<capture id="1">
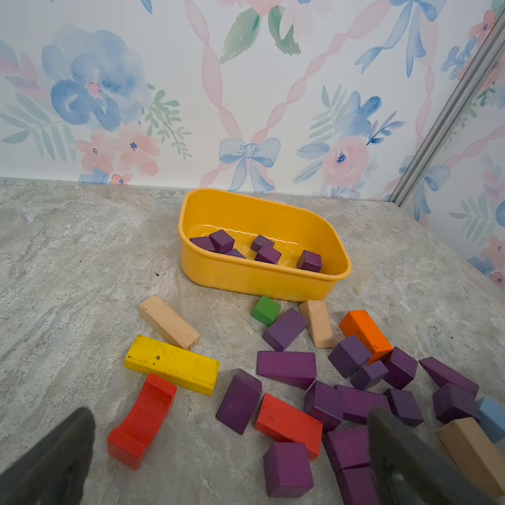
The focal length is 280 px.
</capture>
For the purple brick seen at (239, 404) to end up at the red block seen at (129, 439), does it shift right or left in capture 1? left
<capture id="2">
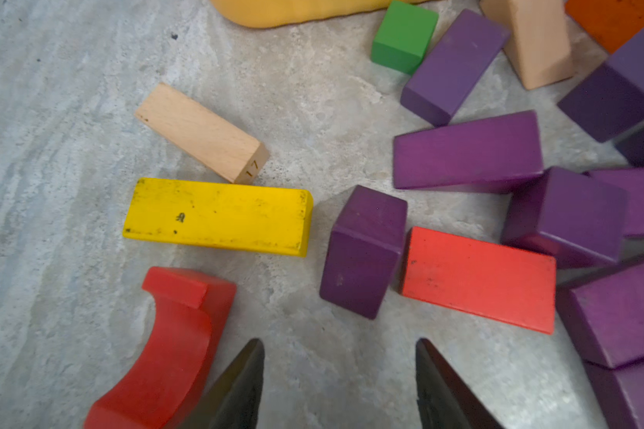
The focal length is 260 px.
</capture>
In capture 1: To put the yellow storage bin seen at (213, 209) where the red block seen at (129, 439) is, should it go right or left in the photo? left
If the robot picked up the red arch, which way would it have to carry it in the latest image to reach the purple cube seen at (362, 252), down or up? up
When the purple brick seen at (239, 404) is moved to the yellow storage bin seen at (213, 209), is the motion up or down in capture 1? up
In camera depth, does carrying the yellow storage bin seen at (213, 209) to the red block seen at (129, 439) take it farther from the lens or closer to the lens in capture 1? closer
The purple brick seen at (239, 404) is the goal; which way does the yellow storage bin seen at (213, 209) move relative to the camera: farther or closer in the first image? closer
